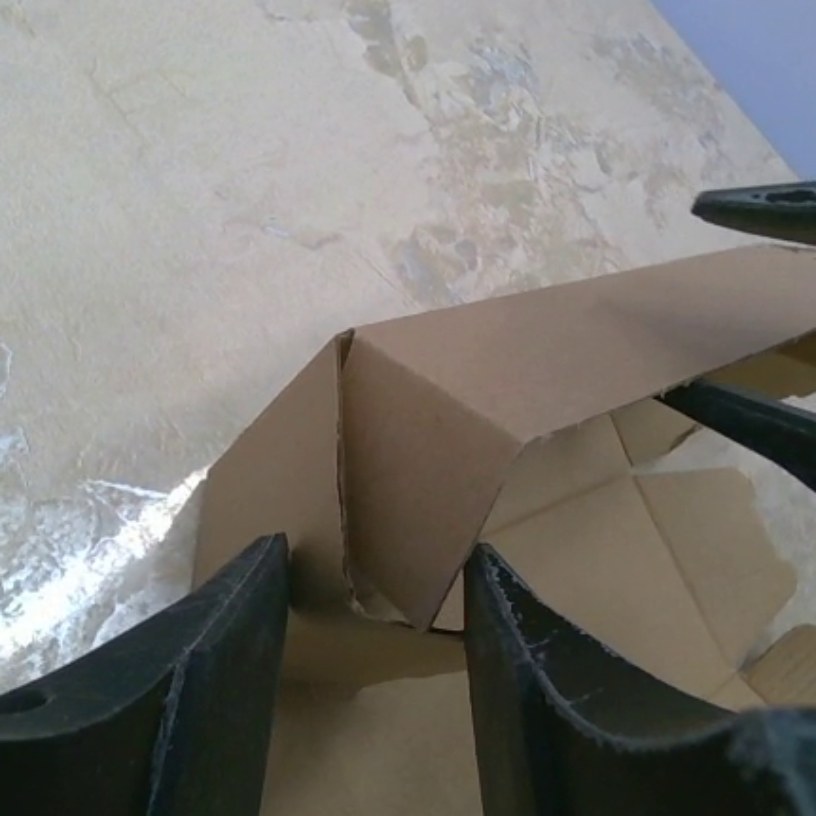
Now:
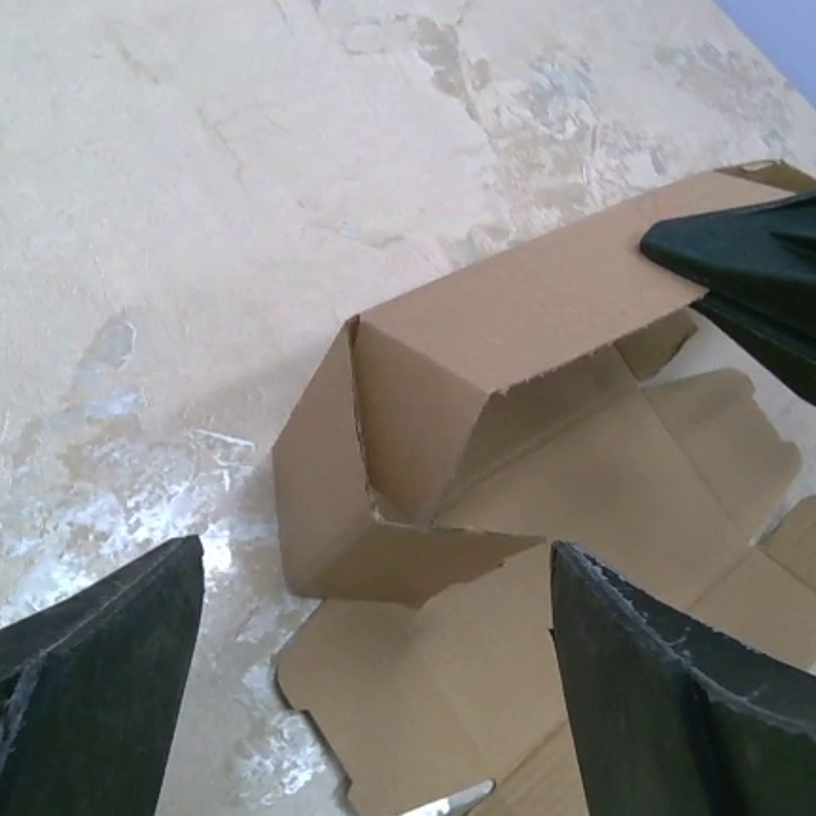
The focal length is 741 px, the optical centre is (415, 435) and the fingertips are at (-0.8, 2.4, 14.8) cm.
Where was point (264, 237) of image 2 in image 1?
[175, 234]
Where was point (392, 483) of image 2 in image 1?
[382, 561]
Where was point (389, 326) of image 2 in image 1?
[391, 349]
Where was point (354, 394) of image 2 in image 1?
[340, 435]
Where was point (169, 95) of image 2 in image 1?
[49, 51]
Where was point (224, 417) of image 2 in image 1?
[130, 463]
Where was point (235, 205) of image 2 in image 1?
[138, 193]
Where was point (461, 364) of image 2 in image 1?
[484, 402]
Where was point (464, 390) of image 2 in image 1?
[490, 436]
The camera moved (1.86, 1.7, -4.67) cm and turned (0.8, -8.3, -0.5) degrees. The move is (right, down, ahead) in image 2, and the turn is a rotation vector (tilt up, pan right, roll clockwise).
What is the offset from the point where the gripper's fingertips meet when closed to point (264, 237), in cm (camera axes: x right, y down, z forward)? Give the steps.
In image 1: (175, 234)
Lens distortion: small
Corrected for the turn = (175, 234) rotated by (-0.8, 8.3, 0.5) degrees = (291, 250)
Parallax in x = 291 - 264 = 27 px
Pixels from centre = 291 - 415 = -124 px
Depth = (focal length * move right - pixels from centre * move ahead) / parallax = (741 * 1.86 - (-124) * (-4.67)) / 27 = (1378.26 - 579.08) / 27 = 799.18 / 27 = 29.6 cm
Right of the camera = (x - centre x) * depth / focal length = (264 - 415) * 29.6 / 741 = -6.0 cm
Down from the camera = (y - centre y) * depth / focal length = (237 - 435) * 29.6 / 741 = -7.9 cm
From the fingertips = (right, down, depth) - fingertips = (-6.0, -7.9, 29.6) - (-0.8, 2.4, 14.8) = (-5.2, -10.3, 14.8) cm
Between the fingers? no
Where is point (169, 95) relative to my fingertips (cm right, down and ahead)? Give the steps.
In image 1: (49, 51)
Lens distortion: too large to triangulate
Depth ≈ 31.7 cm
Right of the camera ≈ -10.7 cm
Down from the camera ≈ -14.7 cm
From the fingertips = (right, down, depth) - fingertips = (-10.7, -14.7, 31.7) - (-0.8, 2.4, 14.8) = (-9.9, -17.1, 16.9) cm
Between the fingers? no
